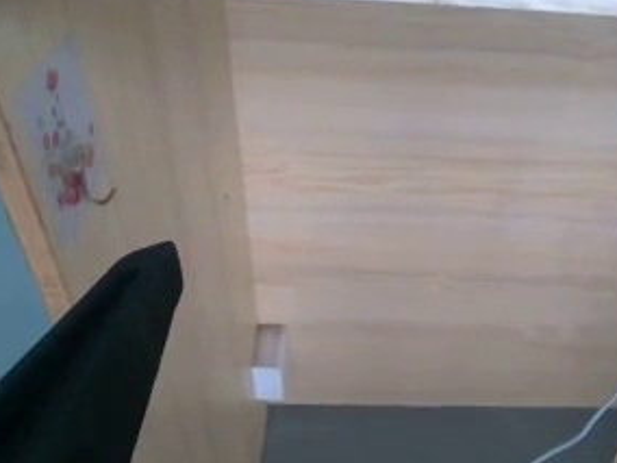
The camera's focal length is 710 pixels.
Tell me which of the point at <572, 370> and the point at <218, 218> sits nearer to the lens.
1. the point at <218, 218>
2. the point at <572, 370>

1. the point at <218, 218>

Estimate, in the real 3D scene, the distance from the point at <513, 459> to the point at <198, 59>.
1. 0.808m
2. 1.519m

1. 0.808m

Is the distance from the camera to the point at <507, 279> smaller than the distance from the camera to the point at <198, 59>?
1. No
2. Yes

1. No

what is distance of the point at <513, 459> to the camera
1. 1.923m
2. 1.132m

2. 1.132m

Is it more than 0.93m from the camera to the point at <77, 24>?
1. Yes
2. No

2. No

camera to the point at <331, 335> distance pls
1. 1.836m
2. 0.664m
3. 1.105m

3. 1.105m

